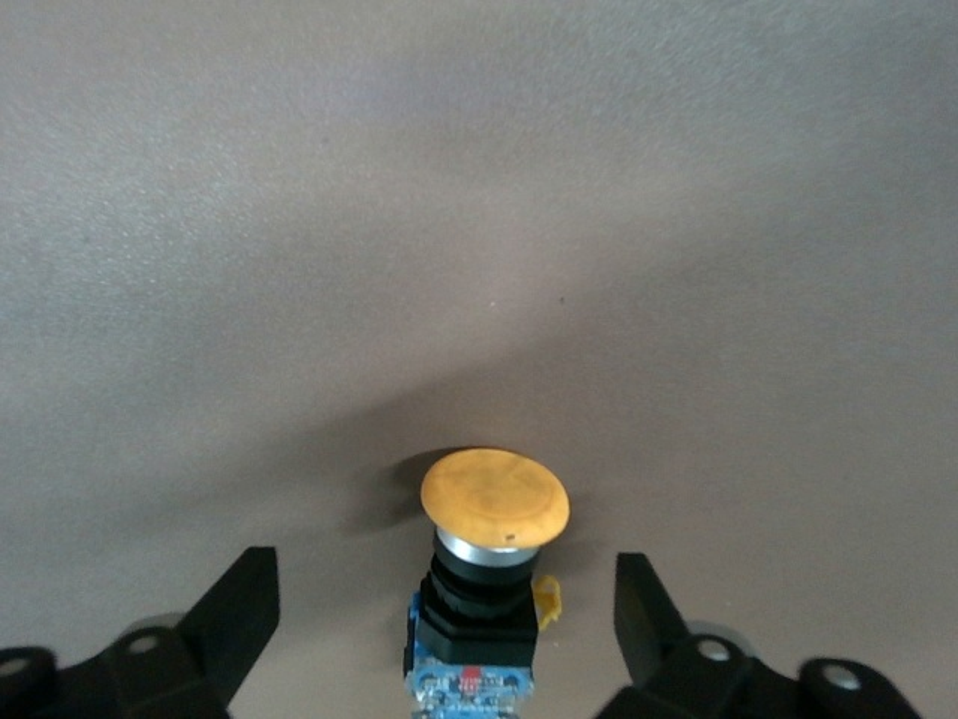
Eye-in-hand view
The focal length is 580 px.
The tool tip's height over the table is 1.7 centimetres.
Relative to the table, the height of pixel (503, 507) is 2.7 centimetres.
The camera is 14.9 centimetres above the table.
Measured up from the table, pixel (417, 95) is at 0.0 centimetres.
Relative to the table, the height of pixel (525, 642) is 3.3 centimetres.
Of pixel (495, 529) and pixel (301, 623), pixel (301, 623) is lower.
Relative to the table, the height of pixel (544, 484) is 1.8 centimetres.
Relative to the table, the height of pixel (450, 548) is 2.8 centimetres.
